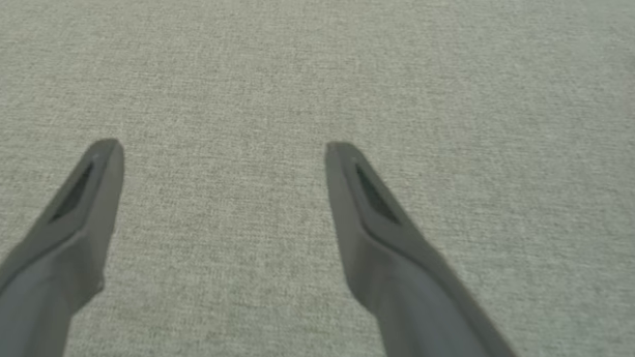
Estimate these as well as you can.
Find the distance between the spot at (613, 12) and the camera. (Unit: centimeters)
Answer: Roughly 33.0cm from the viewpoint.
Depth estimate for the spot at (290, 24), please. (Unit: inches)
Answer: About 11.2in from the camera.
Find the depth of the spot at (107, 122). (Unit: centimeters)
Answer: 21.4cm.
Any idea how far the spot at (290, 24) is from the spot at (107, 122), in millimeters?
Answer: My estimate is 123mm.
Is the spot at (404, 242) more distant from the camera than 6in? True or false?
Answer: false
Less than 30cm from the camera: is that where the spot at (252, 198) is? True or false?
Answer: true
